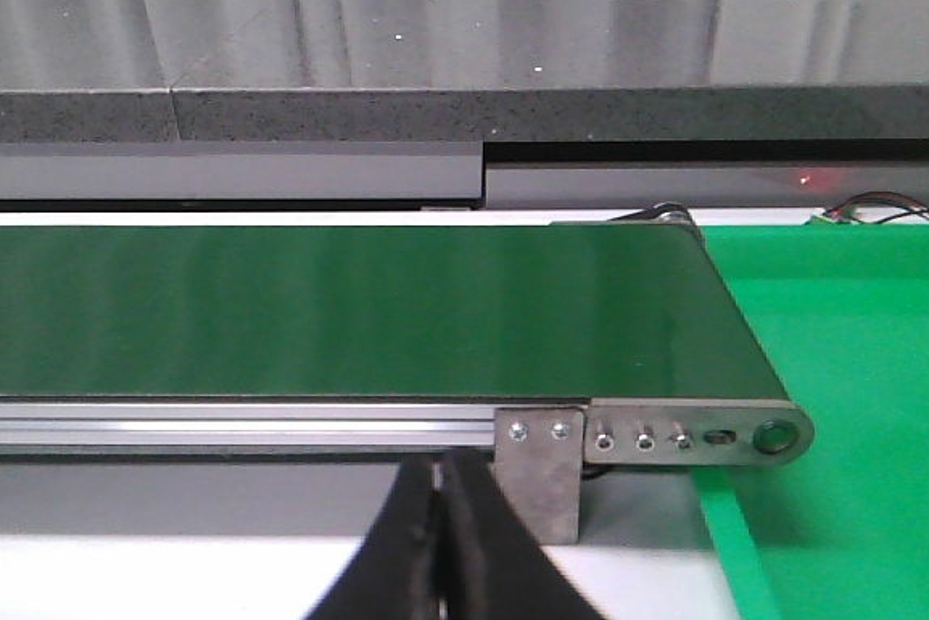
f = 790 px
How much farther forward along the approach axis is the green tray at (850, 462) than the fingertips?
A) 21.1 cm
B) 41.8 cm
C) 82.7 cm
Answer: A
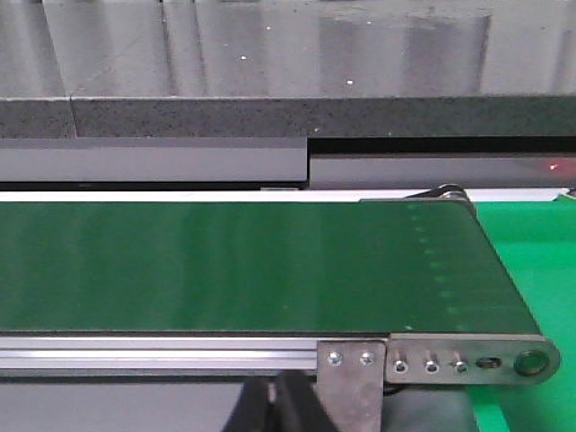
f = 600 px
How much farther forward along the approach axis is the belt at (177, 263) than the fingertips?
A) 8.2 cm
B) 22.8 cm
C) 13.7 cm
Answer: B
